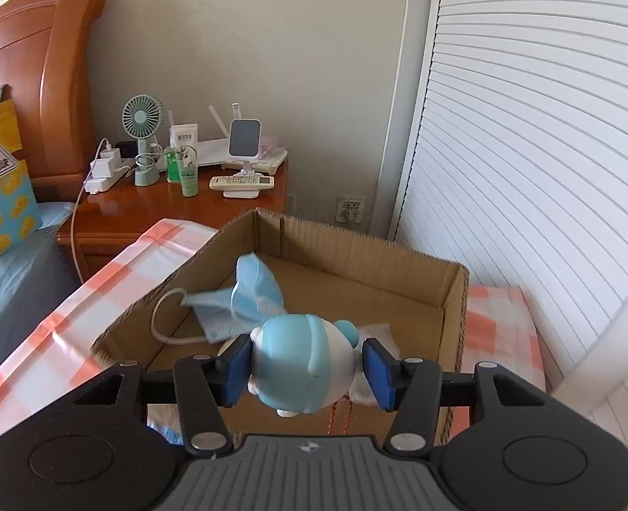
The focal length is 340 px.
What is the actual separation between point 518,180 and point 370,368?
1.417 ft

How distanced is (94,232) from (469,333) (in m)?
0.642

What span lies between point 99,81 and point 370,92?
2.467 feet

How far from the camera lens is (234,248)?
368mm

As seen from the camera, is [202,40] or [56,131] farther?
[202,40]

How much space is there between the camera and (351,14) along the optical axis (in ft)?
2.237

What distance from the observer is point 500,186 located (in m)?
0.464

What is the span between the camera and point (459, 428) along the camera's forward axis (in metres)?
0.249

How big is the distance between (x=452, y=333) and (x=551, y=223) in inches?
8.69

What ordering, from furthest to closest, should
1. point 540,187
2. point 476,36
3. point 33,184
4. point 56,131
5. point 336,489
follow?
point 33,184
point 56,131
point 476,36
point 540,187
point 336,489

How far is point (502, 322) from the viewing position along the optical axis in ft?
1.166

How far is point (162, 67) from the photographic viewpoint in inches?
28.45

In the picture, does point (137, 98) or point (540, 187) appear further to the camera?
point (137, 98)

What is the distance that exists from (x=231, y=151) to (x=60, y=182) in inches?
17.91

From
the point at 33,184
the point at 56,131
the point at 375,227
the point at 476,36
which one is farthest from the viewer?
the point at 375,227

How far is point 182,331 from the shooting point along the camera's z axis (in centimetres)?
29.8

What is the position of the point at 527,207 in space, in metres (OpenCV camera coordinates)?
(0.297, -0.069, 0.400)

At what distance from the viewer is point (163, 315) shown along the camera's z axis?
276 mm

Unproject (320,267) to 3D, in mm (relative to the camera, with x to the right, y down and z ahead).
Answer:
(8, 14, 393)

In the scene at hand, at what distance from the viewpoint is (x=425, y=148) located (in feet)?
2.525

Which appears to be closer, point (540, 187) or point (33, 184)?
point (540, 187)

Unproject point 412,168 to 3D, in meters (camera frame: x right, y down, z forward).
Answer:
(0.261, -0.232, 0.854)

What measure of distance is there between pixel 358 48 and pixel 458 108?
0.325m
